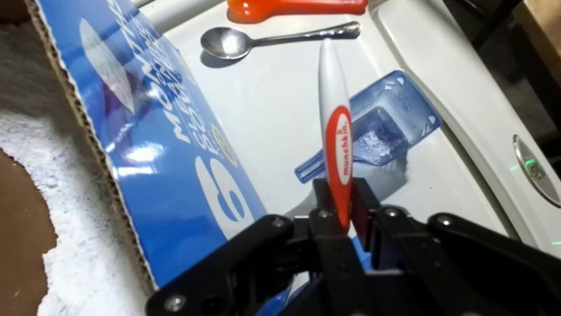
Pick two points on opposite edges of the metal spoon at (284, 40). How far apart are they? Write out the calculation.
Actual size ~ 17.6 cm
Edges: (201, 44), (356, 37)
Size in pixels = sqrt((356 - 201)**2 + (44 - 37)**2) = 155 px
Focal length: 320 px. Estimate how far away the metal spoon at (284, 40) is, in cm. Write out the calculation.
Depth = focal length * actual size / size in pixels = 320 * 17.6 / 155 = 36.3 cm
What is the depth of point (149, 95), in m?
0.190
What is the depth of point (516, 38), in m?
0.526
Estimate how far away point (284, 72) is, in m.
0.371
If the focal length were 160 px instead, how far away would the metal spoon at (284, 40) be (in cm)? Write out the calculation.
Depth = focal length * actual size / size in pixels = 160 * 17.6 / 155 = 18.2 cm
